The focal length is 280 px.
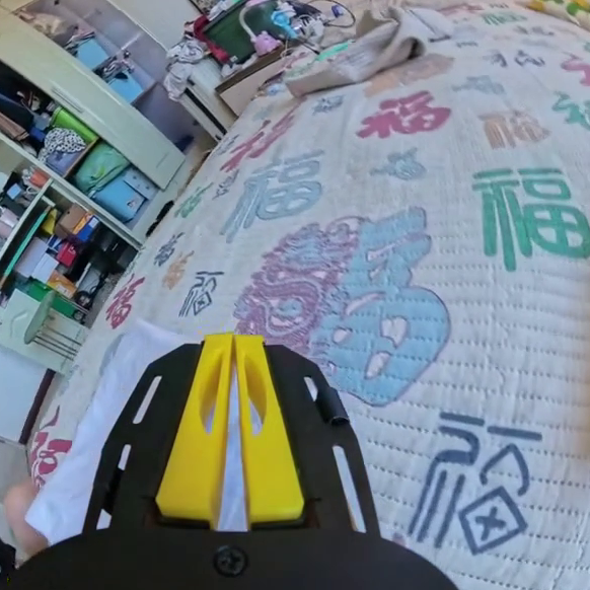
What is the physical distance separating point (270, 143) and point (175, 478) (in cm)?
53.9

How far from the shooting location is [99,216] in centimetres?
166.8

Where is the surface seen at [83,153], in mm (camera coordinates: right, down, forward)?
(-1430, -1094, 1558)

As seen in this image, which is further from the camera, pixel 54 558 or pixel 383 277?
pixel 383 277

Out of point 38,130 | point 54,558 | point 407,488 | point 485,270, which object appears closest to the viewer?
point 54,558

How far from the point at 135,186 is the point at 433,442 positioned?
245.5cm

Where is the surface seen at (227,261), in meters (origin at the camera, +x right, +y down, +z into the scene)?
(-0.081, -0.043, 0.343)

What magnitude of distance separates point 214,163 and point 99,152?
1.733 m

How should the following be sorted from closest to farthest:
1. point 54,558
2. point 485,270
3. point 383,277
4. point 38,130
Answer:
1. point 54,558
2. point 485,270
3. point 383,277
4. point 38,130

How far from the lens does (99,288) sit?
6.845 feet

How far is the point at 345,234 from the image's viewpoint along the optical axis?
0.873 ft

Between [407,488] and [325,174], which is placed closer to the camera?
[407,488]

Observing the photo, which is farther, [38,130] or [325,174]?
[38,130]

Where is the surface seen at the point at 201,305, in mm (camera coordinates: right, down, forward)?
(-109, 11, 321)

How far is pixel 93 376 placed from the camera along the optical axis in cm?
38.6

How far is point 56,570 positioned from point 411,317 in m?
0.209

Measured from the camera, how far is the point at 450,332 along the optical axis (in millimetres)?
169

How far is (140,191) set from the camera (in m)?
2.012

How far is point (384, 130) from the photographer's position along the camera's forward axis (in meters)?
0.339

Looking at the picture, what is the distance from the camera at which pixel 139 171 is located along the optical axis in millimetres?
1908

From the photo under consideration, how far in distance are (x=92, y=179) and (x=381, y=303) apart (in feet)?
7.445

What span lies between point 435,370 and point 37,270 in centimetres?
237.9

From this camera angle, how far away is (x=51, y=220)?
159.8 cm
